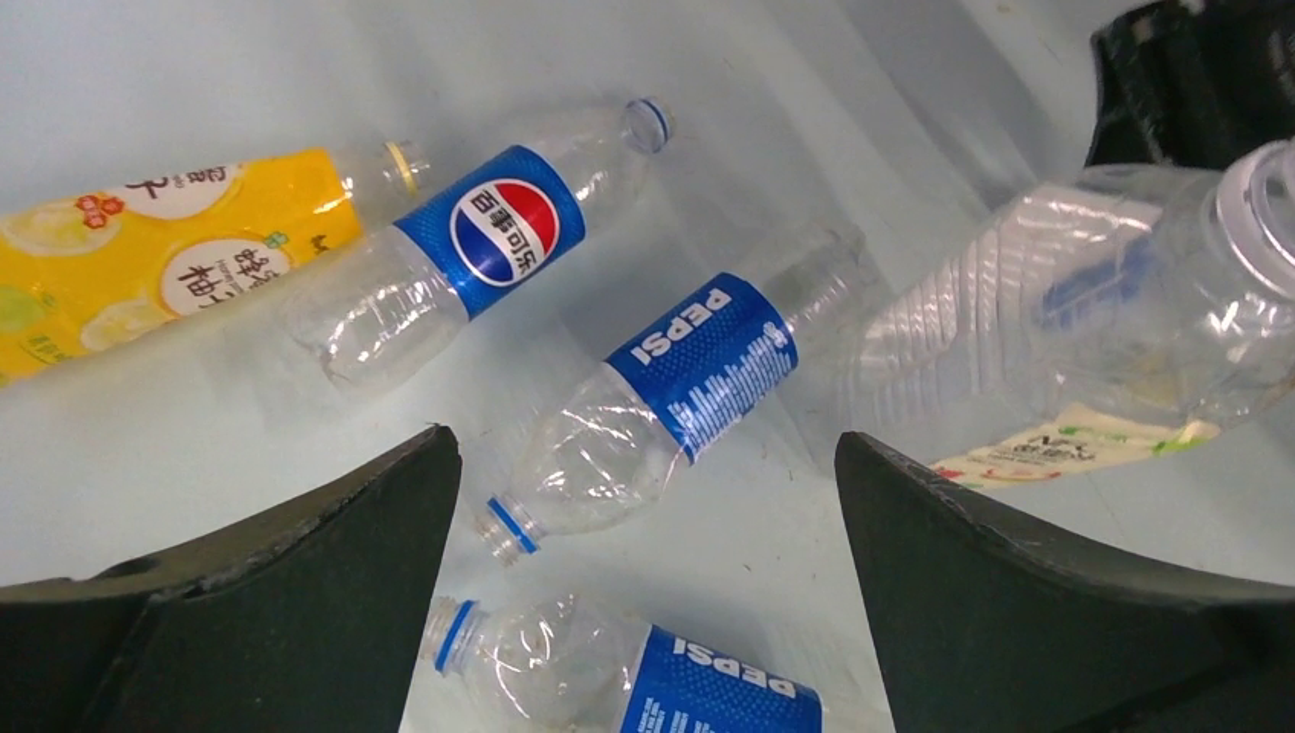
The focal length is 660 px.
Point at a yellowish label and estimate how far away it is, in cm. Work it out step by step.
Position in the image: (127, 255)
Edge pixels: (137, 182), (183, 315)
Size in the image = √((183 − 137)² + (315 − 182)²) = 141 px
Physical size ≈ 5.8 cm
Distance from the camera = focal length × physical size / size in the image = 660 × 5.8 / 141 = 27.1 cm
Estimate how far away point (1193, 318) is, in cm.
17.0
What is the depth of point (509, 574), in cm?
30.8
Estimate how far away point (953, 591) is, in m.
0.093
